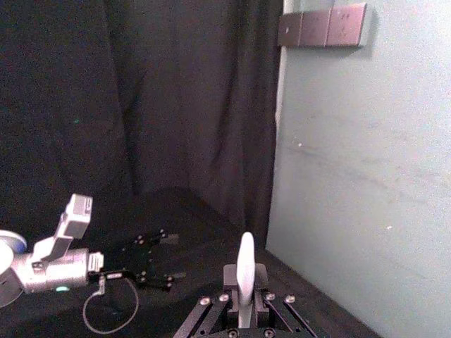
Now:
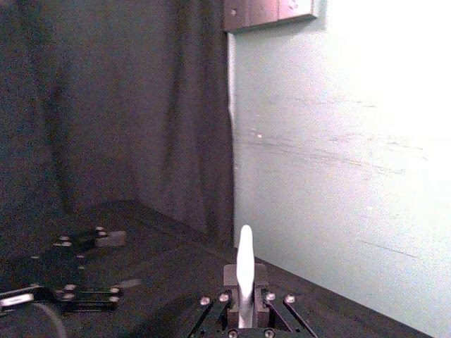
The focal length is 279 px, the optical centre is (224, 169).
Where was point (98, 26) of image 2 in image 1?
[167, 47]
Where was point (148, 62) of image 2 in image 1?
[206, 75]
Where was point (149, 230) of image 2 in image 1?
[195, 220]
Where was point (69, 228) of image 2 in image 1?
[136, 209]
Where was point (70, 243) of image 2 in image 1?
[143, 241]
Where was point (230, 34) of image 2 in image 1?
[283, 47]
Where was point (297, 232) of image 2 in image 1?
[323, 234]
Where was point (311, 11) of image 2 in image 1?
[358, 41]
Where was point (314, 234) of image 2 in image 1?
[337, 240]
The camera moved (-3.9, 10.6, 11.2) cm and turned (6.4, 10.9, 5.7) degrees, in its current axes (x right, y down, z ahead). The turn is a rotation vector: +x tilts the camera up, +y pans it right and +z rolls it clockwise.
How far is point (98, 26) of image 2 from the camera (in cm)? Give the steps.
Same point in image 1: (167, 47)
Lens distortion: small
With the camera's turn undone = (167, 47) rotated by (-6.4, -10.9, -5.7) degrees = (102, 85)
Disparity in y = 85 - 26 = 59 px
Pixels from centre = 85 - 169 = -84 px
Depth = (focal length * move down - pixels from centre * move ahead) / disparity = (279 * 10.6 - (-84) * 11.2) / 59 = (2957.4 - (-940.8)) / 59 = 3898.2 / 59 = 66.1 cm
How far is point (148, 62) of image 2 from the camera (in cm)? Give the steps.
Same point in image 1: (206, 75)
Lens distortion: small
With the camera's turn undone = (206, 75) rotated by (-6.4, -10.9, -5.7) degrees = (145, 111)
Disparity in y = 111 - 62 = 49 px
Pixels from centre = 111 - 169 = -58 px
Depth = (focal length * move down - pixels from centre * move ahead) / disparity = (279 * 10.6 - (-58) * 11.2) / 49 = (2957.4 - (-649.6)) / 49 = 3607 / 49 = 73.6 cm
